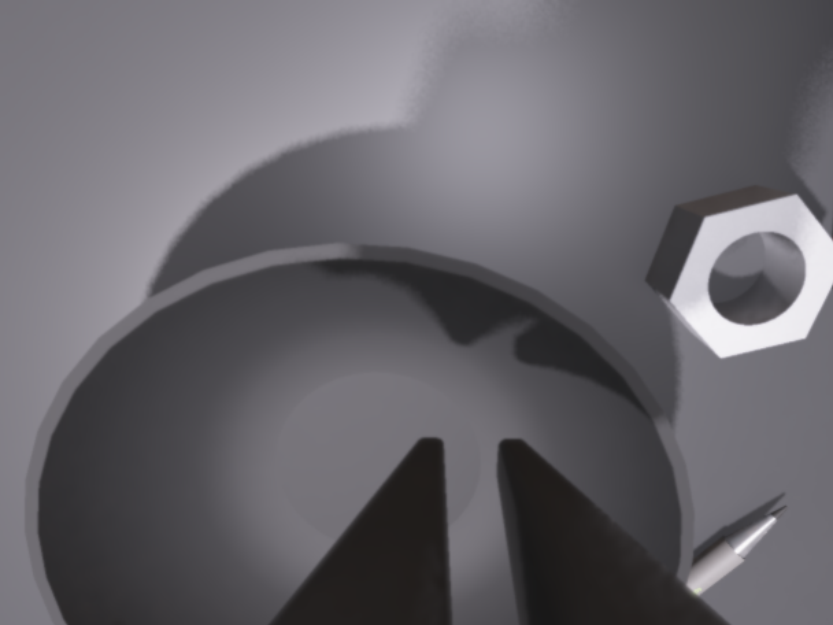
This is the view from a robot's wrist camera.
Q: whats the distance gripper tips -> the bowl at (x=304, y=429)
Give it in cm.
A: Roughly 7.0 centimeters.
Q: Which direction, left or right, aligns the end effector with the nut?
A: The nut? right.
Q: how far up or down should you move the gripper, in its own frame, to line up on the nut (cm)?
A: Approximately 2.9 centimeters up.
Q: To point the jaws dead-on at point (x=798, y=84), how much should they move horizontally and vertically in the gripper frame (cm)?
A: 8.7 centimeters right and 7.9 centimeters up, then it's aligned.
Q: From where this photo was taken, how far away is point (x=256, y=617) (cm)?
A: 19.4 centimeters.
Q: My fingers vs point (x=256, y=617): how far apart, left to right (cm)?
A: For point (x=256, y=617): 6.4 centimeters left.
